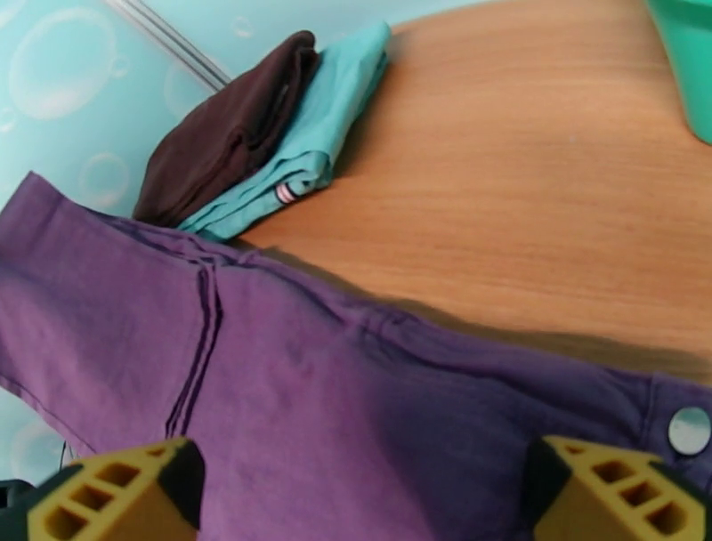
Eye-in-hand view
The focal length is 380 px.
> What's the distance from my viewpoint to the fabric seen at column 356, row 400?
About 6.2 inches
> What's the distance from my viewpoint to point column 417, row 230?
About 8.1 inches
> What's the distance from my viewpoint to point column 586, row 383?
About 4.4 inches
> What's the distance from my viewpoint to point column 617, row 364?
About 4.6 inches
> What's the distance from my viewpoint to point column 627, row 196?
About 5.5 inches
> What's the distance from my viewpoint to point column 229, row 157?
About 11.5 inches
